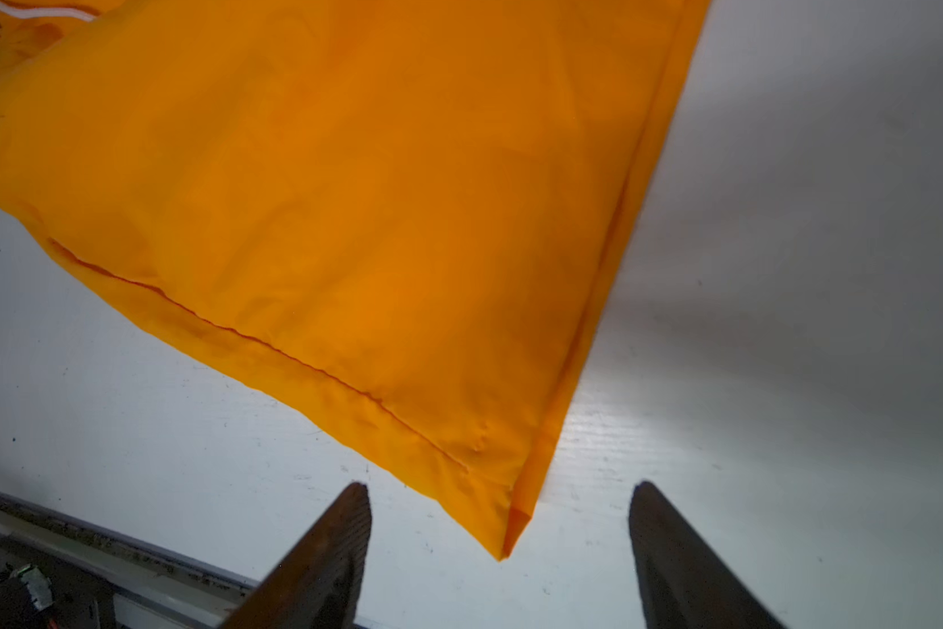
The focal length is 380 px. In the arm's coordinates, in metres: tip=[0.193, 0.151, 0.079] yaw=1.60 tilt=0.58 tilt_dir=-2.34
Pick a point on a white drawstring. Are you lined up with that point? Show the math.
White drawstring: at (61, 13)
Spot straight below the gripper: (564, 405)
Offset right in the image ≈ -0.295 m
Offset up in the image ≈ 0.192 m
Image right, in the arm's axes = (cos(yaw), sin(yaw)) = (cos(1.60), sin(1.60)) = (-0.029, 1.000)
Image up, in the arm's axes = (-sin(yaw), cos(yaw)) = (-1.000, -0.029)
Move = offset right × image right + offset up × image up = -0.295 × (-0.029, 1.000) + 0.192 × (-1.000, -0.029) = (-0.183, -0.301) m
Target = tip + move = (0.193, 0.151) + (-0.183, -0.301) = (0.010, -0.150) m
Distance to move = √((-0.183)² + (-0.301)²) = 0.352 m
Lined up (within 0.02 m)? 0.352 ≥ 0.02, so no
